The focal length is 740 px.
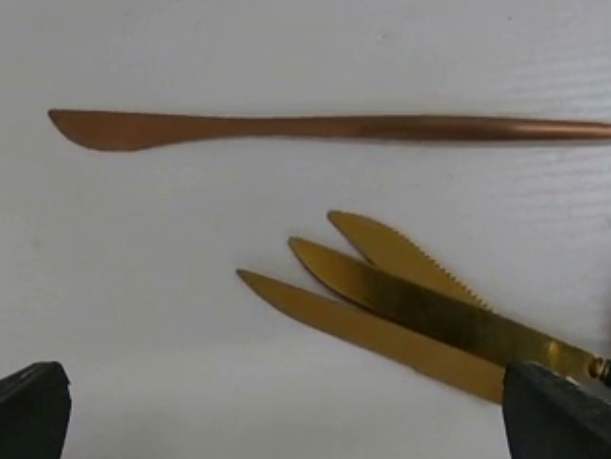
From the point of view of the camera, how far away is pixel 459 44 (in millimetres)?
263

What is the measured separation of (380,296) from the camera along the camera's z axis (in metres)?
0.26

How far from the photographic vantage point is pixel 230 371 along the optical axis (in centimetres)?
27.0

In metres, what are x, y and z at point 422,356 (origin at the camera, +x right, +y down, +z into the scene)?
(0.040, 0.044, 0.251)

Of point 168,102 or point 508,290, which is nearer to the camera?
point 508,290

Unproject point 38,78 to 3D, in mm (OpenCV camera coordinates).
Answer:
(-106, -59, 297)

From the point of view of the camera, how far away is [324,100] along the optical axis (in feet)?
0.89

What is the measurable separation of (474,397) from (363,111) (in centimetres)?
10.8

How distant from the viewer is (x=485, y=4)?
0.26 m

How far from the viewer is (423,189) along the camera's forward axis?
0.858 feet

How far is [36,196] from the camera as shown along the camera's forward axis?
0.29m

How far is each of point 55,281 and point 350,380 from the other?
0.402ft

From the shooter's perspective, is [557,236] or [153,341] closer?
[557,236]

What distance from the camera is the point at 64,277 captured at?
288 millimetres

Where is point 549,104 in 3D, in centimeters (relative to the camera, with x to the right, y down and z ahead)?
(8.3, -4.2, 25.5)

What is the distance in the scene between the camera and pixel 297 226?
270 millimetres

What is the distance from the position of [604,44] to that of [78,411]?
233mm

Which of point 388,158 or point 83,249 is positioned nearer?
point 388,158

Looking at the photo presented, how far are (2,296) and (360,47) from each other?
169 mm

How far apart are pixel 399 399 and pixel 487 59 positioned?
123 millimetres

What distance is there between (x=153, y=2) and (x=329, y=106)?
0.266 ft
